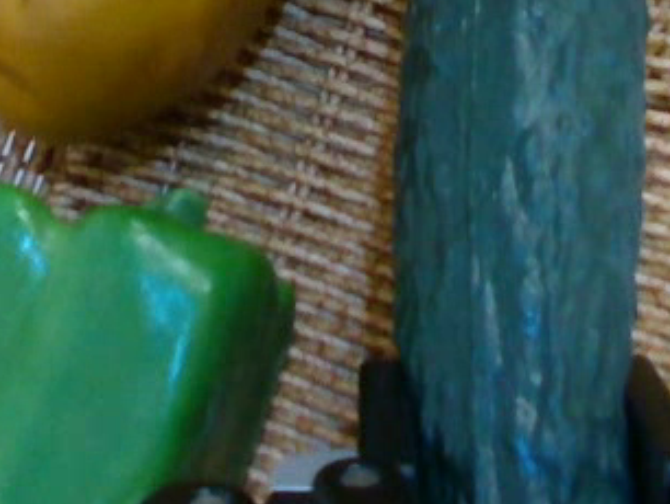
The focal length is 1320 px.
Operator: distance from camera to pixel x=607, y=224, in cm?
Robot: Somewhere near 16.0 cm.
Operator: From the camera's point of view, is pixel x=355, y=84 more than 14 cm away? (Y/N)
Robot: Y.
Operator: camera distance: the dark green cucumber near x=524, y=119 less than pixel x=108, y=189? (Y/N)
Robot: Y.
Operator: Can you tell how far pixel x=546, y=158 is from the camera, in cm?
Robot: It's 15.8 cm away.
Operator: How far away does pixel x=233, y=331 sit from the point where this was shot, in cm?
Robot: Approximately 21.8 cm.
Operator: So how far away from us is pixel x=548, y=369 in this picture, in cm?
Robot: About 15.5 cm.
